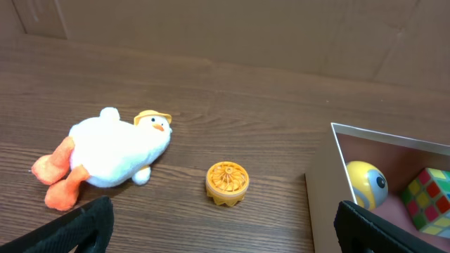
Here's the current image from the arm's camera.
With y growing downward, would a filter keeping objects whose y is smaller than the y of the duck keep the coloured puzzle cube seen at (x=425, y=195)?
no
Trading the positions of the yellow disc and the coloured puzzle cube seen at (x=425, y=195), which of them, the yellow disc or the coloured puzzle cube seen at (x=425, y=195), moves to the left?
the coloured puzzle cube
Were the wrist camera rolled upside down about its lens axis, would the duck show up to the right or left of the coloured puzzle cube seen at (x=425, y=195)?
right
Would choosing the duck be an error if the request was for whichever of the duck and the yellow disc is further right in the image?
yes
